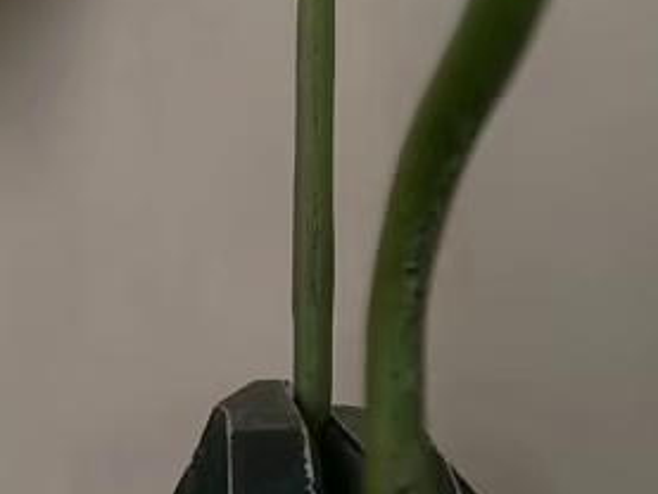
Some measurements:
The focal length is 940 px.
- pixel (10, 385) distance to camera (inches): 6.1
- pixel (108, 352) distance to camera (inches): 6.2
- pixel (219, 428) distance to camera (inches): 3.0
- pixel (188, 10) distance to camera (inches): 6.6
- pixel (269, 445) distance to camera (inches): 2.9
